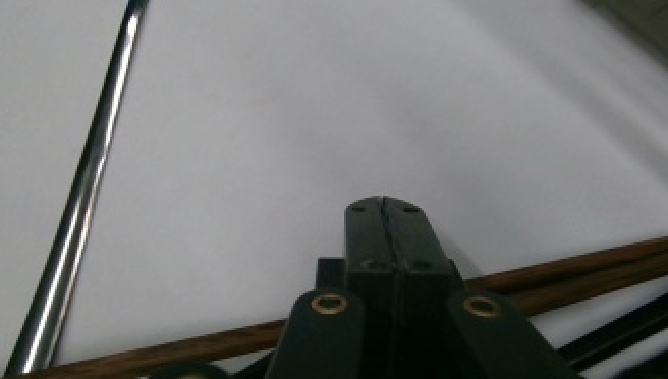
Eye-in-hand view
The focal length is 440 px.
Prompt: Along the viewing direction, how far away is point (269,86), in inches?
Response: 5.5 inches

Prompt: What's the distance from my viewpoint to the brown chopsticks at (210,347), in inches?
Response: 3.8 inches

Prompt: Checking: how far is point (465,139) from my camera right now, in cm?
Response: 13.0 centimetres

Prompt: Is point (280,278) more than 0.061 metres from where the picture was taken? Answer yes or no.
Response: yes

